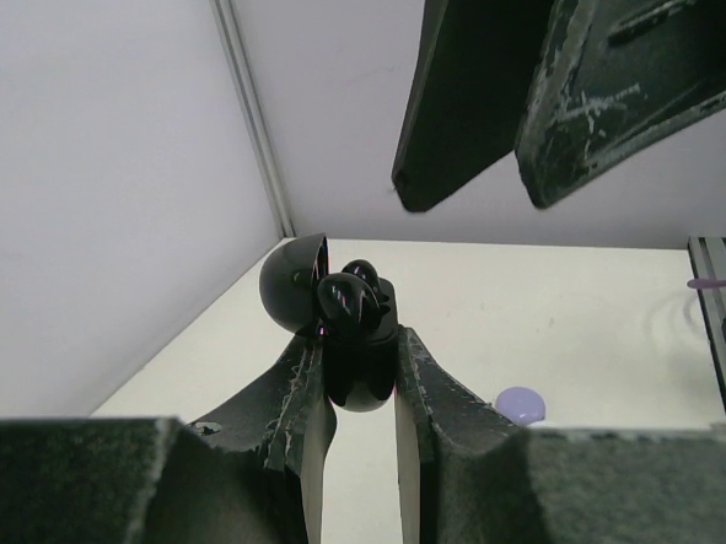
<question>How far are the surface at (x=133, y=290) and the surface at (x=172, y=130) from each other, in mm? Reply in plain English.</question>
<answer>Measured point to point, the surface at (x=133, y=290) and the surface at (x=172, y=130) are 255 mm apart.</answer>
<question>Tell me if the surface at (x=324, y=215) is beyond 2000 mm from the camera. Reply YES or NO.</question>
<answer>NO</answer>
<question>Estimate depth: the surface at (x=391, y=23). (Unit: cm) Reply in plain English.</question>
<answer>The camera sees the surface at (x=391, y=23) at a depth of 74.0 cm.</answer>
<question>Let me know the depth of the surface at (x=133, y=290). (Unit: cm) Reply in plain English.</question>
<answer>The surface at (x=133, y=290) lies at roughly 69.7 cm from the camera.</answer>
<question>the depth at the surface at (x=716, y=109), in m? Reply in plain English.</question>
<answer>From the lens, the surface at (x=716, y=109) is about 0.104 m away.</answer>
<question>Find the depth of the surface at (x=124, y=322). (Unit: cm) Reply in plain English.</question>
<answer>The range from the camera to the surface at (x=124, y=322) is 68.7 cm.</answer>
